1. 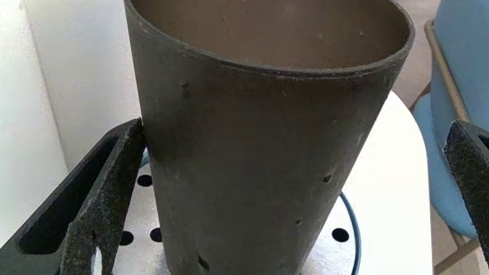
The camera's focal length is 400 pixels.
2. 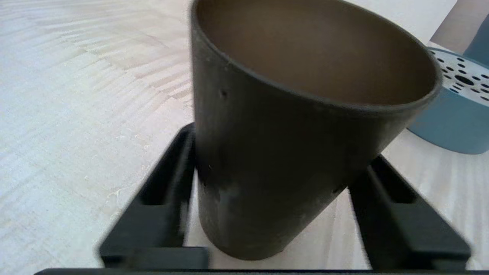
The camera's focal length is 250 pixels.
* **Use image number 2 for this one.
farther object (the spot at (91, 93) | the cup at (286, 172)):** spot at (91, 93)
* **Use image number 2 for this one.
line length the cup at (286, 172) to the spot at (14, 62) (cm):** 30
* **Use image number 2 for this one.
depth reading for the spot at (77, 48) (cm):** 27
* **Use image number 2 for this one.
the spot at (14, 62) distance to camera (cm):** 24
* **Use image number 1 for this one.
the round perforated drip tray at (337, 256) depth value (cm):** 18
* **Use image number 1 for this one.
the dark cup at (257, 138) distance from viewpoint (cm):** 9
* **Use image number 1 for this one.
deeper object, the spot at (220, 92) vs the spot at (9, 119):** spot at (9, 119)
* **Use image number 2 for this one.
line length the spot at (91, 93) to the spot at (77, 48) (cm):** 9
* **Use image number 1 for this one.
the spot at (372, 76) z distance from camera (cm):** 8
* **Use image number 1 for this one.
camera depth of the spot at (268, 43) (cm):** 14
